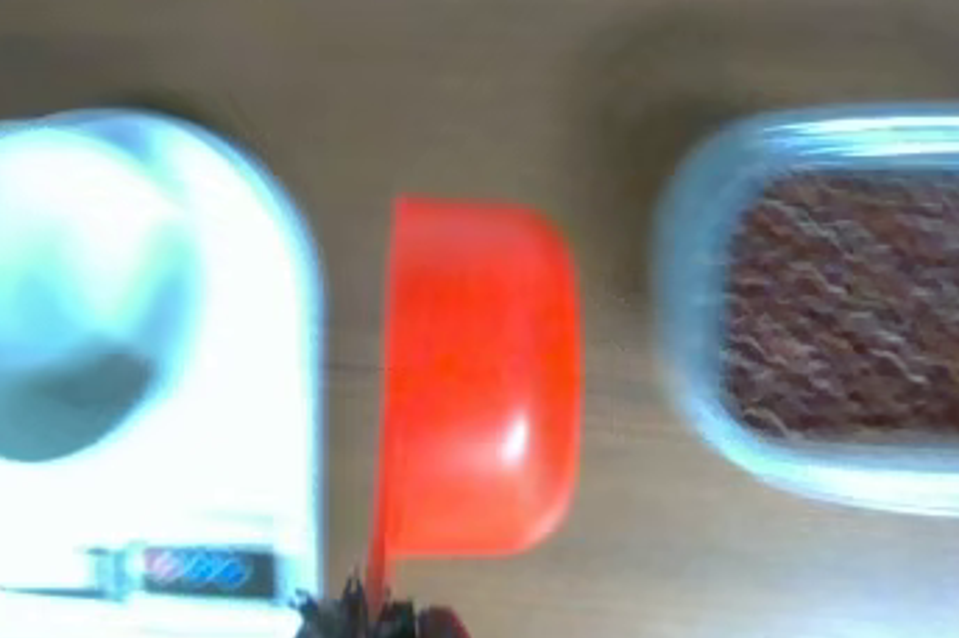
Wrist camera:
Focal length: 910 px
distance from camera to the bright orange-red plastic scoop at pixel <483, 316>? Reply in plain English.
The bright orange-red plastic scoop at pixel <483, 316> lies at roughly 12.5 cm from the camera.
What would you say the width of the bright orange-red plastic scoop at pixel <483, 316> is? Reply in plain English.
The bright orange-red plastic scoop at pixel <483, 316> is roughly 2.7 cm across.
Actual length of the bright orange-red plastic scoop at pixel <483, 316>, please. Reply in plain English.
The actual length of the bright orange-red plastic scoop at pixel <483, 316> is close to 5.2 cm.
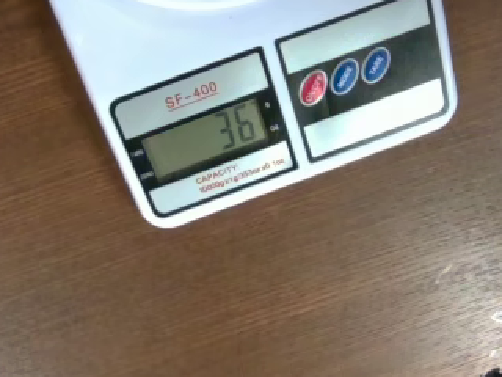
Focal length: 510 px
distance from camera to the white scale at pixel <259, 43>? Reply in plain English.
The white scale at pixel <259, 43> lies at roughly 21.0 cm from the camera.
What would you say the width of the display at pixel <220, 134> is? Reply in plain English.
The display at pixel <220, 134> is roughly 1.8 cm across.
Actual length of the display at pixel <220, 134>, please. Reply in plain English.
The actual length of the display at pixel <220, 134> is close to 5.1 cm.
